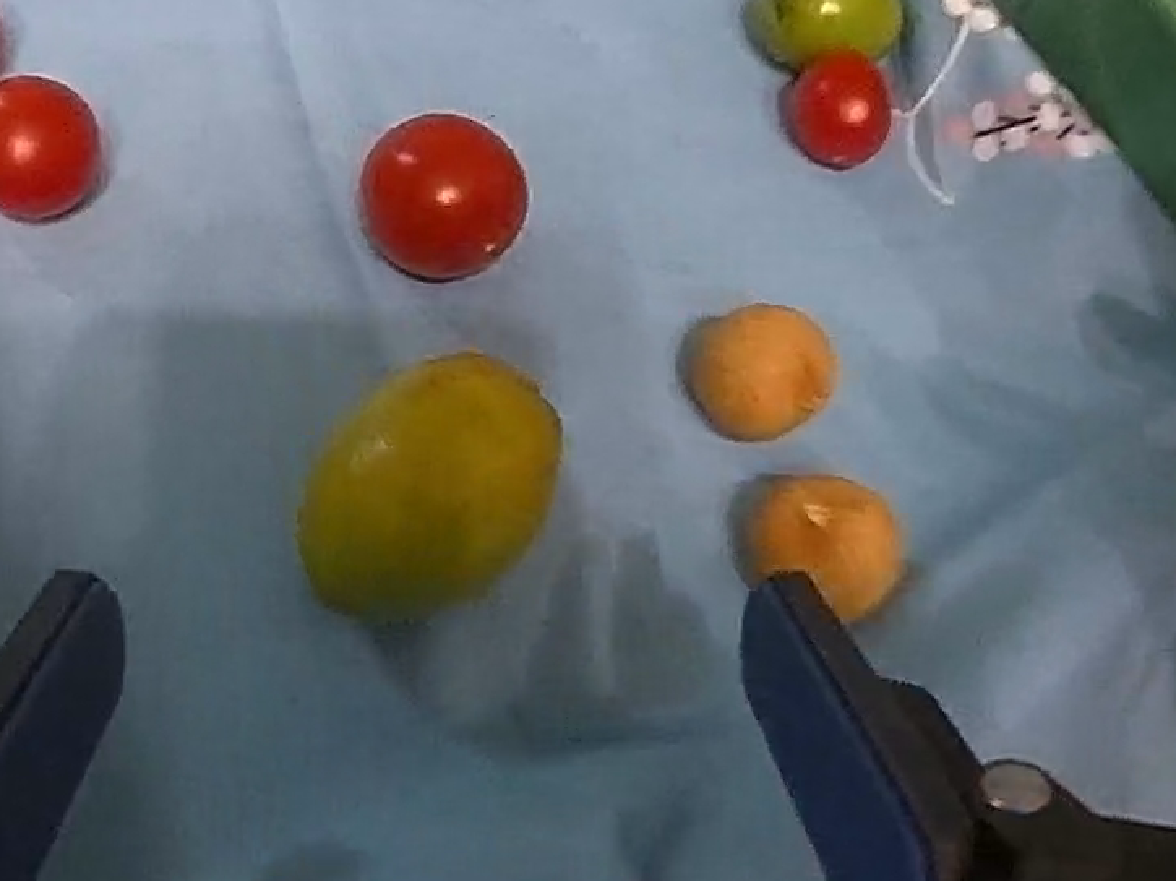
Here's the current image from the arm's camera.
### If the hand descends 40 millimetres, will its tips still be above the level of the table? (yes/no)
no

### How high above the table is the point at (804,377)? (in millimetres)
19 millimetres

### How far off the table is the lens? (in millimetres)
155 millimetres

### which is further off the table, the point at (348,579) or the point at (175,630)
the point at (348,579)

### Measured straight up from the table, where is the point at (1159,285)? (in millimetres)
28 millimetres

